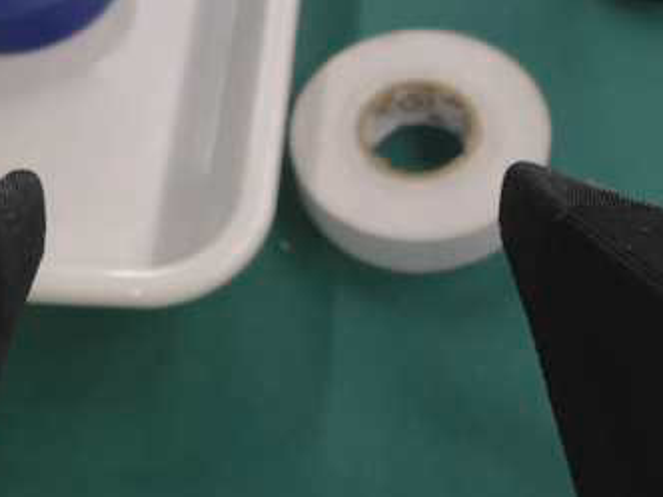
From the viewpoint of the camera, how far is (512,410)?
35.1 centimetres

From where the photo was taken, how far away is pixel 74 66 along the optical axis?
0.42m

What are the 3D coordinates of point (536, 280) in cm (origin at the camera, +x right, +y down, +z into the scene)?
(2.4, 0.4, 15.3)

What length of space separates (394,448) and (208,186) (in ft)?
0.33

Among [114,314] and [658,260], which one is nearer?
[658,260]

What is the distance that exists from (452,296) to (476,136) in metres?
0.05

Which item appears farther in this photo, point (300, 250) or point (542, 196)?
point (300, 250)

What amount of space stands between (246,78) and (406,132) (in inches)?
2.06

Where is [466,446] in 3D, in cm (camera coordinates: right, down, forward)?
(3.6, 5.2, 34.6)

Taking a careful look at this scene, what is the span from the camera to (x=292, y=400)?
0.35m

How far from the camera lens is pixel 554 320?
0.15m

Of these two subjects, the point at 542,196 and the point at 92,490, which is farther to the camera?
the point at 92,490

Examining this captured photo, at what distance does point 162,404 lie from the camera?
1.171ft

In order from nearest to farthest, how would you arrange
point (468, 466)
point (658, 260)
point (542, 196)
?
point (658, 260) < point (542, 196) < point (468, 466)

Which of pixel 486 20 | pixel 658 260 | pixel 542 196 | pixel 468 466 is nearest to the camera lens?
pixel 658 260

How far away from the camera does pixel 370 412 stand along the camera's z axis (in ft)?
1.16

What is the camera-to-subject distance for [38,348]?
36.7 cm

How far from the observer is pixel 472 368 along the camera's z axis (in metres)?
0.36

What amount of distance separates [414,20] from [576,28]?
0.05 m

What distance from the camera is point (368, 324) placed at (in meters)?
0.37

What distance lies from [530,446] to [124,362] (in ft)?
0.38

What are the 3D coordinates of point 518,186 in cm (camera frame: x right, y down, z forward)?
(2.3, -0.8, 15.7)
